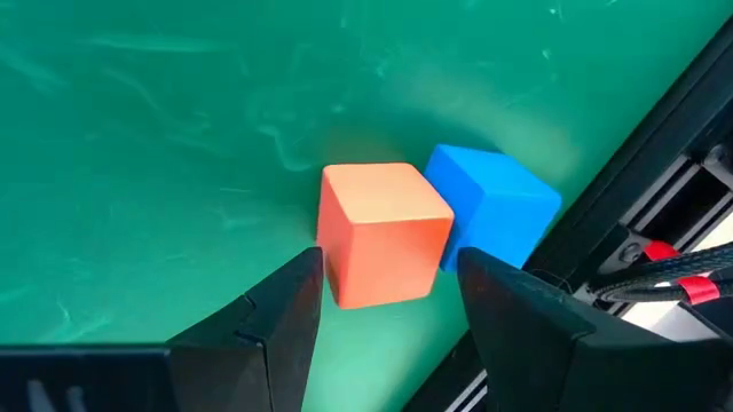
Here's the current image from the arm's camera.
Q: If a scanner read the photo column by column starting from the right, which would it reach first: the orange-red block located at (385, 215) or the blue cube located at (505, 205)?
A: the blue cube
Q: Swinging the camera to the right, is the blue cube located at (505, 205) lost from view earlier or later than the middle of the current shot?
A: later
